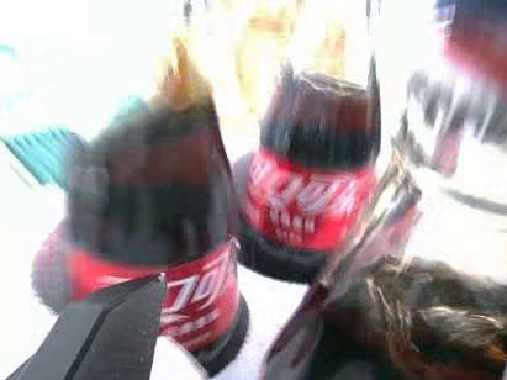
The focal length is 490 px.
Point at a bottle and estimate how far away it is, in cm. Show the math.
Location: (306, 184)
Edge pixels: (267, 274), (366, 10)
Size in the image = sqrt((366 - 267)^2 + (274 - 10)^2) = 282 px
Real size: about 11.4 cm
Depth = focal length * real size / size in the image = 490 * 11.4 / 282 = 19.8 cm
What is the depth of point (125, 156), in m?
0.128
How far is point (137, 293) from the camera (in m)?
0.089
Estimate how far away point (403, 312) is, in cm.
8.4
